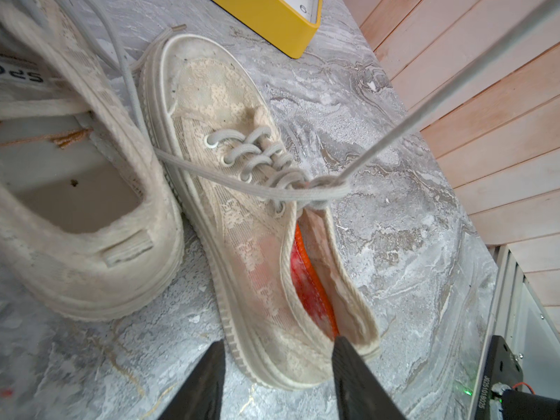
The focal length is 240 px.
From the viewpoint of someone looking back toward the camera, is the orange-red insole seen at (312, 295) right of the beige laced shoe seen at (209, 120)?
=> No.
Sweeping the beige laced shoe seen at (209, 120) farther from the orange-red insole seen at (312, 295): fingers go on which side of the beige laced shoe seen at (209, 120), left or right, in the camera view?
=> Right.
